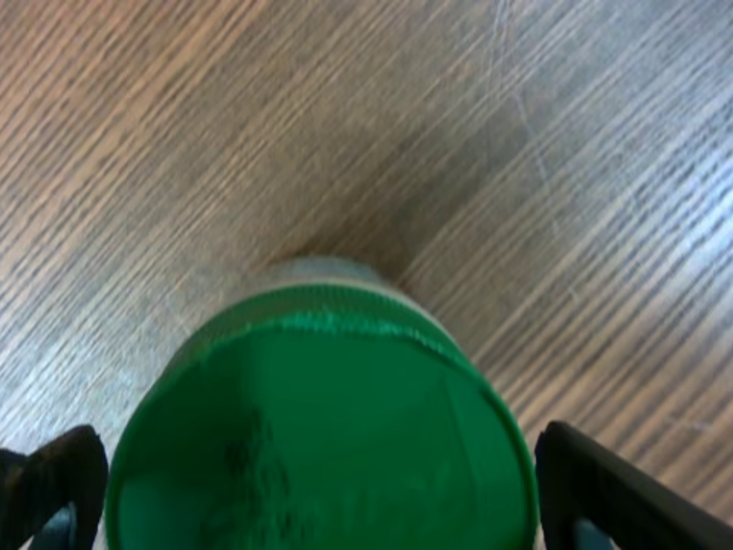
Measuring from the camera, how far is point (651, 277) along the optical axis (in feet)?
0.540

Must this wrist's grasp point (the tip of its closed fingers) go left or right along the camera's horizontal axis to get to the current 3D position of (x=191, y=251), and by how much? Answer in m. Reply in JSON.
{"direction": "left", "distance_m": 0.044}

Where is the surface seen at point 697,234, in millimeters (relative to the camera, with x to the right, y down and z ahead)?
(103, -13, 164)

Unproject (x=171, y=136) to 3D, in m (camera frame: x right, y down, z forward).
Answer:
(-0.058, -0.041, 0.143)

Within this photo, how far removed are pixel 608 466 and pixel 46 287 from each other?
0.505 feet

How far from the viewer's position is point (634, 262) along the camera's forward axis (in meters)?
0.163

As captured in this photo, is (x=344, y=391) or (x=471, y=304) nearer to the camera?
(x=344, y=391)

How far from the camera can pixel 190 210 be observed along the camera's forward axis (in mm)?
147

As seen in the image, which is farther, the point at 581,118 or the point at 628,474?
the point at 581,118

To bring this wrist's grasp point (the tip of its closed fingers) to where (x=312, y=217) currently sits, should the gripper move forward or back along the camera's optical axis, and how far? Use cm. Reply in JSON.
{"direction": "forward", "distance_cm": 5.6}

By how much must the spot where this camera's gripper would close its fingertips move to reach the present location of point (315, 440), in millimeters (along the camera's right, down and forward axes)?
(2, -10, -22)

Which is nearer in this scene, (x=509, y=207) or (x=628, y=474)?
(x=628, y=474)

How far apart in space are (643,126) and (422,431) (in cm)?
13.2

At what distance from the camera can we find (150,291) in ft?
0.488

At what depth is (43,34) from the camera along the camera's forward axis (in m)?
0.136

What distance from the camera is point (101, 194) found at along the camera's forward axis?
143mm

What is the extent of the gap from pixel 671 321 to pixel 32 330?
20.4cm

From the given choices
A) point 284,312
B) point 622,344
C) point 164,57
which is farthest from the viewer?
point 622,344

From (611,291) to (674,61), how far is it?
0.233ft

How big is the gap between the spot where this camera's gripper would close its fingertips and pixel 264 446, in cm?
2.5

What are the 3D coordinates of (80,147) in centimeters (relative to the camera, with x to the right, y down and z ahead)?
(-8.6, -3.8, 14.1)

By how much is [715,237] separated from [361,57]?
12.4 cm

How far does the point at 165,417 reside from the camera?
70 millimetres

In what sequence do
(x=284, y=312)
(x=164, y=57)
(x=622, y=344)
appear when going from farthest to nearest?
(x=622, y=344), (x=164, y=57), (x=284, y=312)

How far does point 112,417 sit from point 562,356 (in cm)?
14.7

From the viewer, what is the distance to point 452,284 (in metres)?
0.158

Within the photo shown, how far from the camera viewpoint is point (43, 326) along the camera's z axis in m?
0.147
